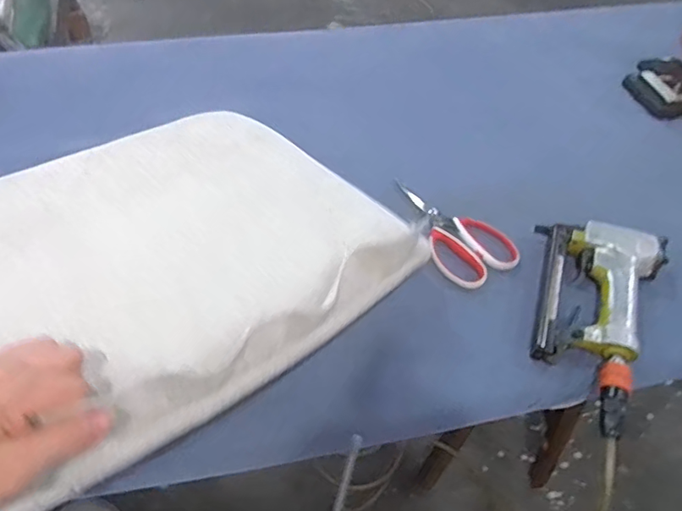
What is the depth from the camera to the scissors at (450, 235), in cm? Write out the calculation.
Opposite edges: (400, 191), (517, 247)
Real size across the view ≈ 16.0 cm
Size in pixels = sqrt((517 - 400)^2 + (247 - 191)^2) = 130 px
Focal length ≈ 530 px
Distance from the camera = focal length * real size / size in pixels = 530 * 16.0 / 130 = 65.2 cm
